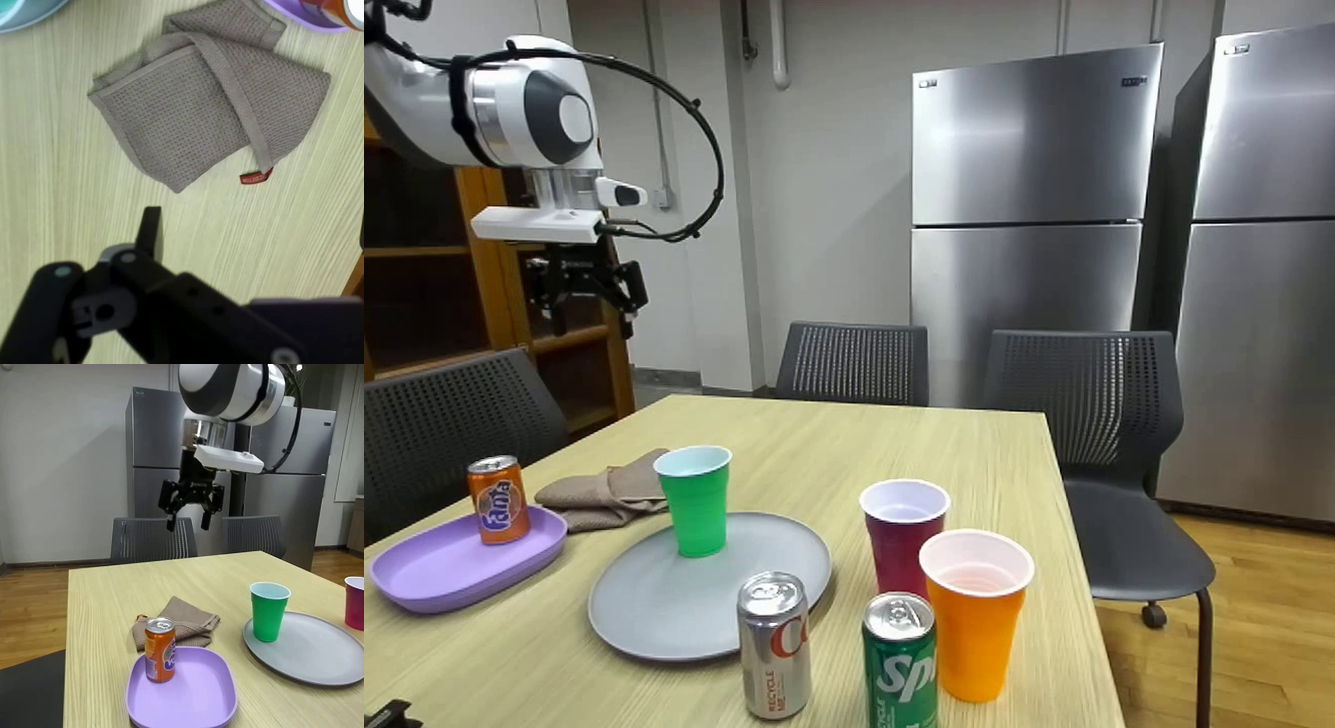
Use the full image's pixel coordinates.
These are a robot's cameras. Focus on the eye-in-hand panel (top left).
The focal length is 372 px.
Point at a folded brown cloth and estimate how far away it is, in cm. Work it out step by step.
Pixel: (210, 95)
Edges: (135, 167), (275, 47)
Apparent size = √((275 - 135)² + (167 - 47)²) = 184 px
True size ≈ 18.9 cm
Depth = focal length · true size / apparent size = 372 · 18.9 / 184 = 38.2 cm
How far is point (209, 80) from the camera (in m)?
0.365
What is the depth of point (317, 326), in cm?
9.0
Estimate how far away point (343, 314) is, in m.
0.094
